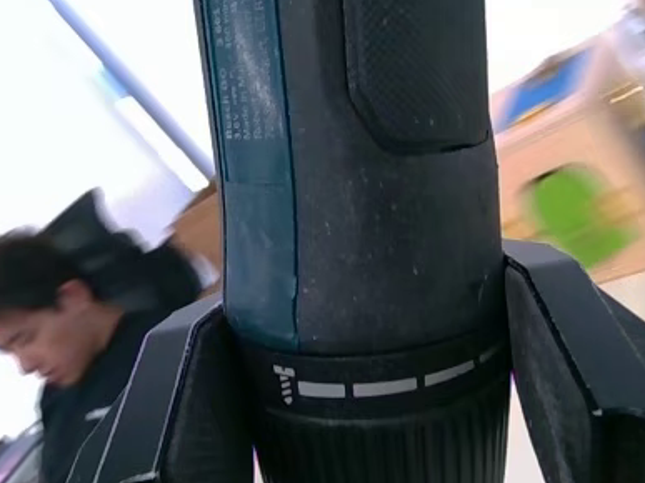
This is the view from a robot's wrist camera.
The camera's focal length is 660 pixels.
(1) Based on this photo, what's the distance between pixel 264,422 and the electric screwdriver at 344,149? Round it.
Solution: Looks like 4 centimetres.
(2) What is the Euclidean distance between pixel 290,355 and pixel 375,385? Round it.
Solution: Roughly 1 centimetre.
(3) Estimate the camera's range to pixel 264,422. Round it.
Solution: Around 8 centimetres.
(4) If I'm looking through this camera, how far away is the electric screwdriver at 344,149? Round it.
Solution: Roughly 7 centimetres from the viewpoint.
